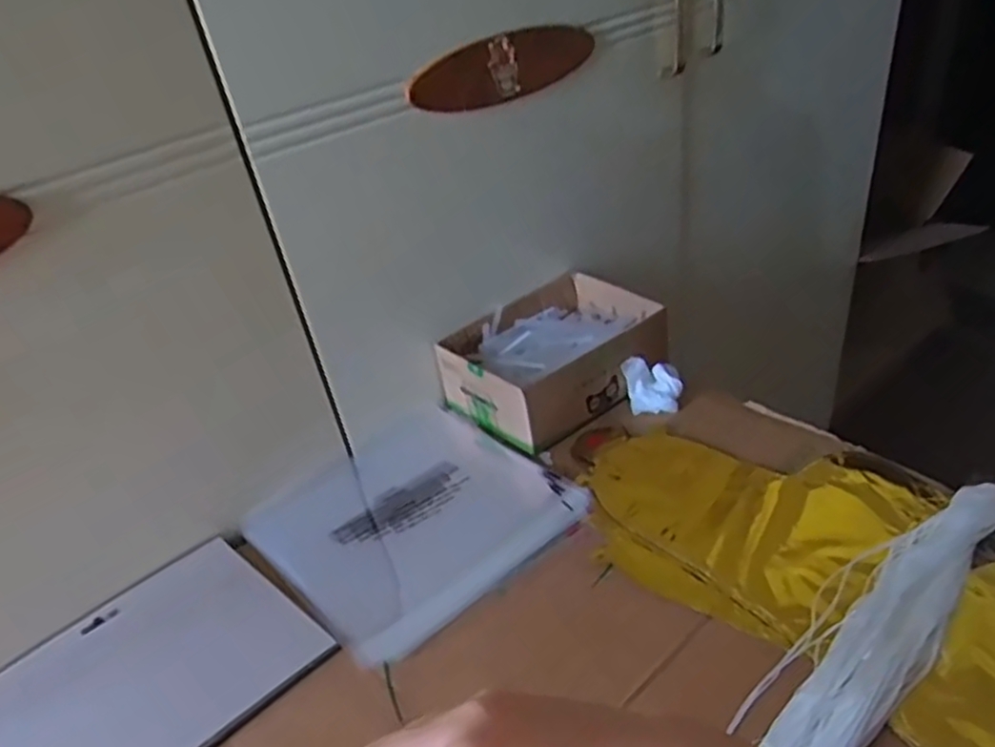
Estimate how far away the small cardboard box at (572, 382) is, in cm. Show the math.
Opposite edges: (460, 413), (660, 304)
Real span: about 22.0 cm
Apparent span = sqrt((660 - 460)^2 + (413 - 304)^2) = 228 px
Focal length: about 770 px
Distance = focal length * real span / apparent span = 770 * 22.0 / 228 = 74.3 cm
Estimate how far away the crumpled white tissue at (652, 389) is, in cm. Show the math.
Opposite edges: (625, 386), (683, 386)
Real span: about 5.3 cm
Apparent span = 683 - 625 = 58 px
Distance = focal length * real span / apparent span = 770 * 5.3 / 58 = 70.4 cm
